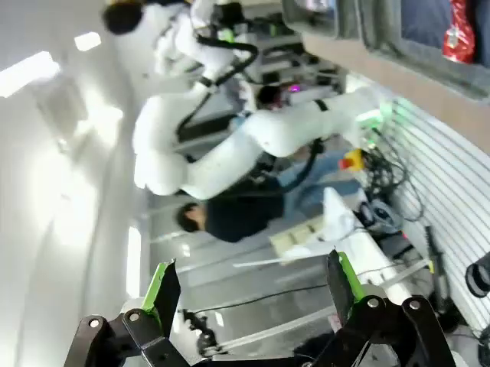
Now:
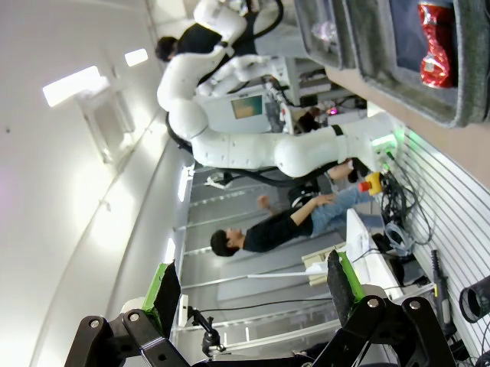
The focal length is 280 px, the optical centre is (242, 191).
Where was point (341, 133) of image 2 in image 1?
[326, 108]
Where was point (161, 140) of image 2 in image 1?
[116, 126]
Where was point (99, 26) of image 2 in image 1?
[53, 12]
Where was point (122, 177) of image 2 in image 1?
[81, 167]
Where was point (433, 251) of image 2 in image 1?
[426, 228]
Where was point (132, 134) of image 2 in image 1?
[85, 121]
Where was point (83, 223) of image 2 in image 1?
[45, 221]
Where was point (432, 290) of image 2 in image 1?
[426, 266]
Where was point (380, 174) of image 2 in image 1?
[362, 151]
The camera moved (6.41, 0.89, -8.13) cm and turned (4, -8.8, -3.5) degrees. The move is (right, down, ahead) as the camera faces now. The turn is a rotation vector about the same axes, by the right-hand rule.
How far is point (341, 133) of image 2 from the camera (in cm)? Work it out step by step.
Match in image 1: (326, 108)
Lens distortion: too large to triangulate
Depth ≈ 81.4 cm
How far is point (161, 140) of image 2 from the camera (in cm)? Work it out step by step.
Match in image 1: (116, 126)
Lens distortion: too large to triangulate
Depth ≈ 433.4 cm
